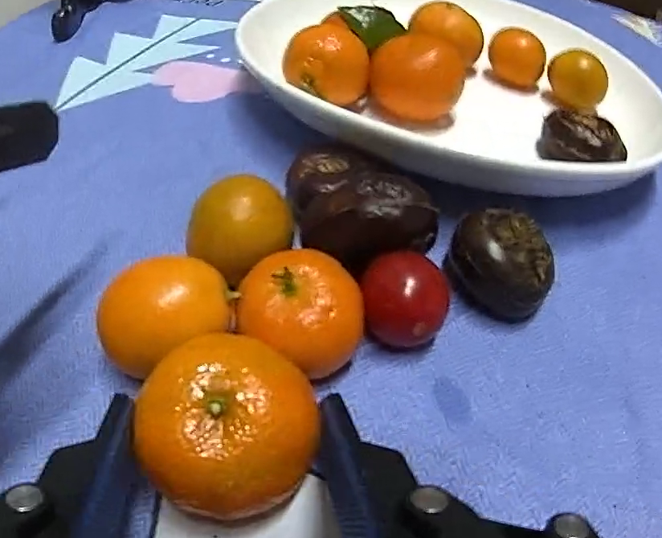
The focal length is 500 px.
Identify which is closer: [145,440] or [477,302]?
[145,440]

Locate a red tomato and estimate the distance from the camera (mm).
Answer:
[404, 300], 142 mm

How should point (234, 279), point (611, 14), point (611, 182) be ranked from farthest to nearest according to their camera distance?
point (611, 14) > point (611, 182) > point (234, 279)

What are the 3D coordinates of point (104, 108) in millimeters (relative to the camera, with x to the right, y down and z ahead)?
(-130, -96, 257)

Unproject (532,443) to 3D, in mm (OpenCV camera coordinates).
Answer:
(63, 51, 134)

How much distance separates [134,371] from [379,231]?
82 mm

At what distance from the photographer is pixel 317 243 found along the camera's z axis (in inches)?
6.00

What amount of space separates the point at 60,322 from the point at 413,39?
0.196 meters

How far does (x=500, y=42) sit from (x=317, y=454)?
0.252 meters

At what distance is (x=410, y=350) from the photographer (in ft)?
0.510

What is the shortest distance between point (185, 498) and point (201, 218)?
87 mm

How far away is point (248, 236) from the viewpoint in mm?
149

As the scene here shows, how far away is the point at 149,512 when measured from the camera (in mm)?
114

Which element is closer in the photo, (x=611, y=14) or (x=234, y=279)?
(x=234, y=279)

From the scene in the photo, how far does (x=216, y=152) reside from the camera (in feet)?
0.736

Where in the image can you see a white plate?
[643, 147]

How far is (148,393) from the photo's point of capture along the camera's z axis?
0.106 metres

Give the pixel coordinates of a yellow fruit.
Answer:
[239, 227]

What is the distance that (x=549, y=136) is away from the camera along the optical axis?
0.213 m

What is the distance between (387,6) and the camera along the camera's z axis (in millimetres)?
331
